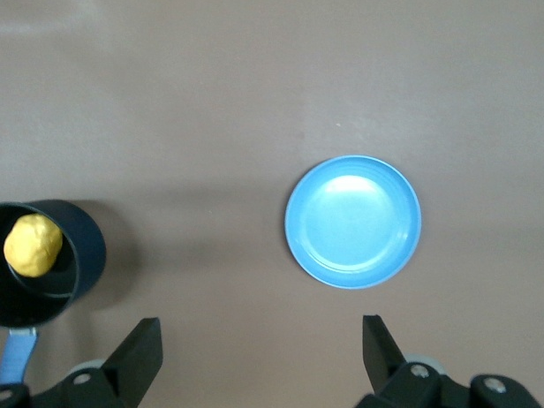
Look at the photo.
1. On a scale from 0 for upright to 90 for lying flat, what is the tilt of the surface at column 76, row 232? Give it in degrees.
4°
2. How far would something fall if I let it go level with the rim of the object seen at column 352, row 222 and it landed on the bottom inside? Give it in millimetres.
15 mm
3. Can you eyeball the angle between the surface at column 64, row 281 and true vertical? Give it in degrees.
87°
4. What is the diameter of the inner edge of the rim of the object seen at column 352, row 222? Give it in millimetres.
185 mm
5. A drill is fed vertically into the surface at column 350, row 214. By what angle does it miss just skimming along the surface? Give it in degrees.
89°
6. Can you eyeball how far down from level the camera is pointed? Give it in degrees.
83°
